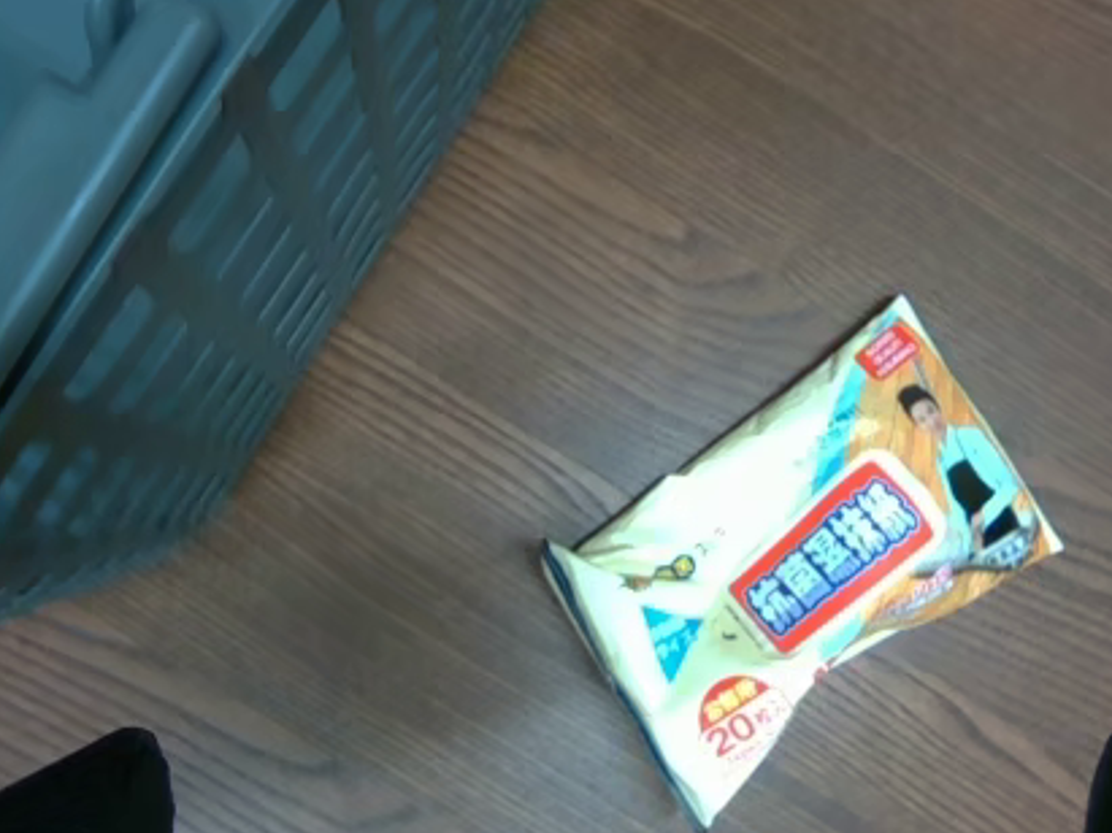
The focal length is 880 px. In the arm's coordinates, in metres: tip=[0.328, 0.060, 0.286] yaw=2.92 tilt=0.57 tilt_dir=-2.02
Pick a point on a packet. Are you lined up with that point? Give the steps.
Packet: at (848, 520)
Going straight down, the gripper lands at: (514, 615)
Error right in the picture ≈ 0.136 m
Error up in the picture ≈ 0.042 m
Picture right, in the arm's axes = (cos(yaw), sin(yaw)) = (cos(2.92), sin(2.92)) = (-0.976, 0.220)
Picture up, in the arm's axes = (-sin(yaw), cos(yaw)) = (-0.220, -0.976)
Move = error right · picture right + error up · picture up = 0.136 · (-0.976, 0.220) + 0.042 · (-0.220, -0.976) = (-0.142, -0.011) m
Target = tip + move = (0.328, 0.060) + (-0.142, -0.011) = (0.186, 0.049) m
Length of the move = √((-0.142)² + (-0.011)²) = 0.142 m
Lined up (within 0.02 m)? 0.142 ≥ 0.02, so no
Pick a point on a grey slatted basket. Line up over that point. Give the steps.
Grey slatted basket: at (60, 247)
Going straight down, the gripper lands at: (514, 615)
Error right in the picture ≈ -0.078 m
Error up in the picture ≈ 0.070 m
Picture right, in the arm's axes = (cos(yaw), sin(yaw)) = (cos(2.92), sin(2.92)) = (-0.976, 0.220)
Picture up, in the arm's axes = (-sin(yaw), cos(yaw)) = (-0.220, -0.976)
Move = error right · picture right + error up · picture up = -0.078 · (-0.976, 0.220) + 0.070 · (-0.220, -0.976) = (0.061, -0.085) m
Target = tip + move = (0.328, 0.060) + (0.061, -0.085) = (0.389, -0.025) m
Length of the move = √(0.061² + (-0.085)²) = 0.105 m
Already lined up (within 0.02 m)? 0.105 ≥ 0.02, so no
